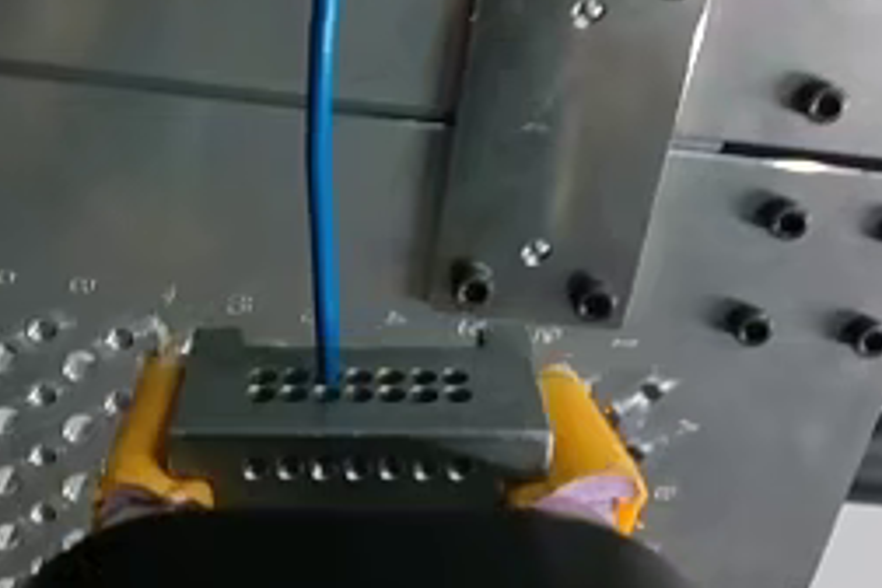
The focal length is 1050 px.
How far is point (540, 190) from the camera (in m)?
0.250
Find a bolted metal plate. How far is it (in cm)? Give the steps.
Position in the image: (582, 43)
Endpoints: (463, 99), (670, 134)
Span in the image = √((670 − 463)² + (134 − 99)²) = 210 px
Physical span ≈ 4.8 cm
Depth = focal length × physical span ÷ span in the image = 1050 × 4.8 ÷ 210 = 24.0 cm
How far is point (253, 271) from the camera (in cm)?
26.5
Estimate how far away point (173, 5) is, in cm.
23.7
